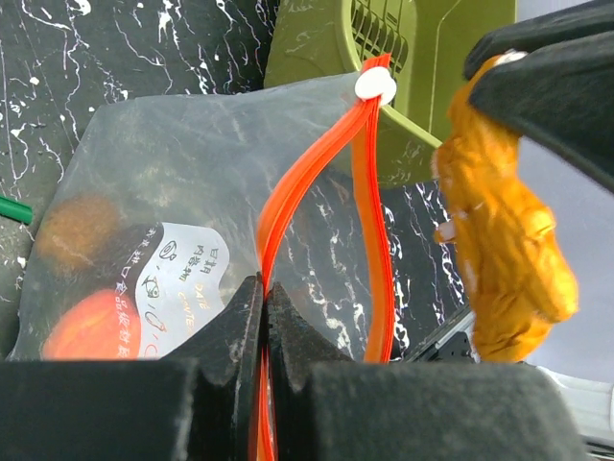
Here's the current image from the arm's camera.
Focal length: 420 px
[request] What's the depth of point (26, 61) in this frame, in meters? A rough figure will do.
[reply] 0.32 m.
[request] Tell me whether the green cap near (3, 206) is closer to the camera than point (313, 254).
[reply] Yes.
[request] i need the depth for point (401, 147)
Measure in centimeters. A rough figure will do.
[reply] 41 cm.
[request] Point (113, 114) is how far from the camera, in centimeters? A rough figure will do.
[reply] 34 cm.
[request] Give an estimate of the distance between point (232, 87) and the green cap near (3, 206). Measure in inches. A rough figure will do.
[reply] 10 in.
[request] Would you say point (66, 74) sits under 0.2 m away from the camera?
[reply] No.
